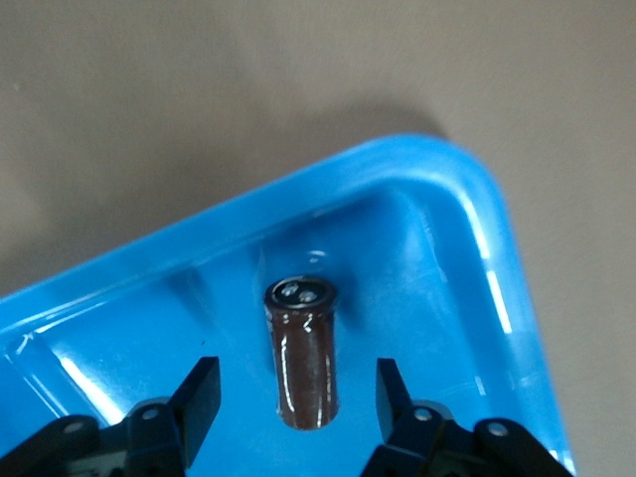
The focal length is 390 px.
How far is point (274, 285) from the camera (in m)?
0.161
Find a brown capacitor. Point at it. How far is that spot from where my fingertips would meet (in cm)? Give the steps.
Where the fingertips would meet: pixel (297, 388), depth ≈ 16.4 cm
Brown capacitor: pixel (303, 363), depth ≈ 15.4 cm
Ahead = object depth - fingertip depth = 15.4 - 16.4 = -1.0 cm
Right of the fingertips ≈ 0.3 cm
Down from the fingertips ≈ -1.4 cm
Straight-line distance = √(ahead² + right² + down²) = √((-1.0)² + 0.3² + (-1.4)²) = 1.7 cm
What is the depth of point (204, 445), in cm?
21.1
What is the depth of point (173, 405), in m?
0.119
